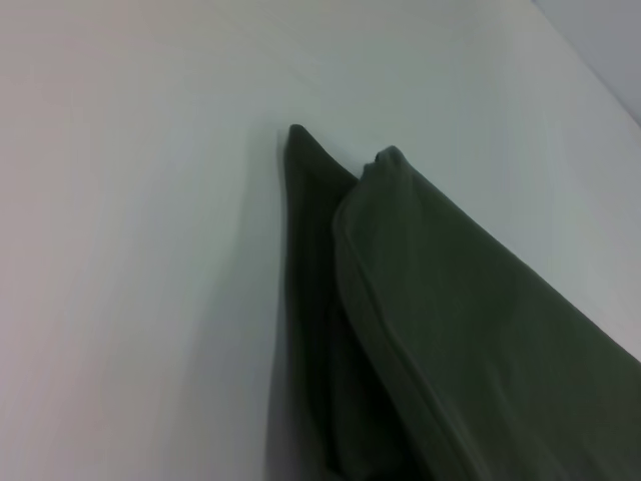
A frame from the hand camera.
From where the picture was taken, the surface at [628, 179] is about 31 inches away.
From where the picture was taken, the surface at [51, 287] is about 7 inches away.
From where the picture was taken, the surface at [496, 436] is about 10 inches away.
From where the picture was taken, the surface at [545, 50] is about 31 inches away.
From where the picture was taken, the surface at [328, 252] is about 10 inches away.
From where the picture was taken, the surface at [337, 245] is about 9 inches away.
